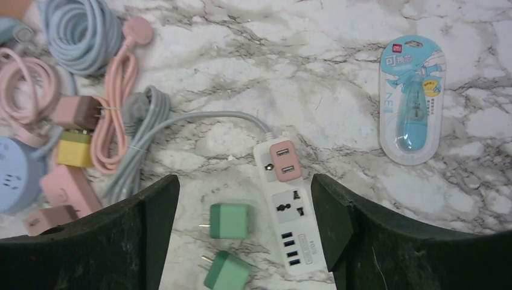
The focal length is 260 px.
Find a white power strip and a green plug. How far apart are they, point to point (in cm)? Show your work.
White power strip: pixel (287, 194), depth ≈ 30.6 cm
Green plug: pixel (230, 270), depth ≈ 30.7 cm
Gap across the image ≈ 11.2 cm
Depth gap = 30.7 - 30.6 = 0.1 cm
Total distance = √(gap across the image² + depth gap²) = √(11.2² + 0.1²) = 11.2 cm
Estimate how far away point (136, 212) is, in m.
0.094
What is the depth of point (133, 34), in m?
0.352
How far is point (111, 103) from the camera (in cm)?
35.2
